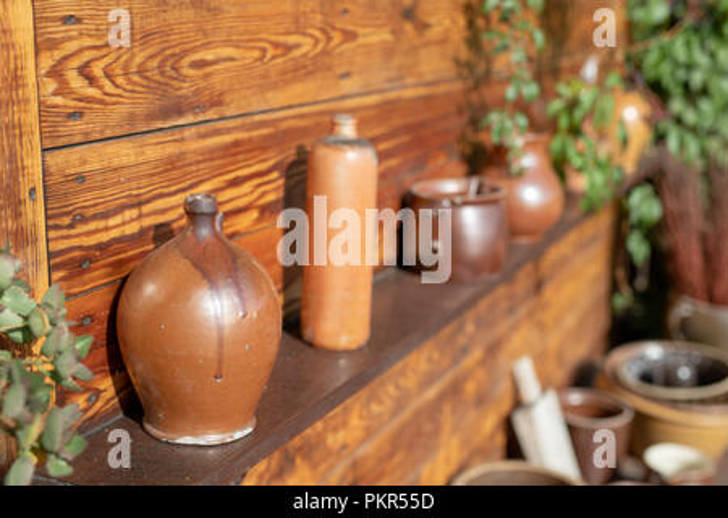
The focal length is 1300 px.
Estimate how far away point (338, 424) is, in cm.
179.5
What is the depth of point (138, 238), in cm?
146.6
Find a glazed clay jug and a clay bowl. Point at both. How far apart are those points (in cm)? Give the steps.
Glazed clay jug: at (198, 334), depth ~ 138.3 cm
Clay bowl: at (512, 475), depth ~ 209.2 cm
Difference in the image plane ~ 49.2 cm
Depth difference = 209.2 - 138.3 = 70.9 cm
Distance = sqrt(difference in the image plane**2 + depth difference**2) = sqrt(49.2**2 + 70.9**2) = 86.3 cm
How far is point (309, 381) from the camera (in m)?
1.582
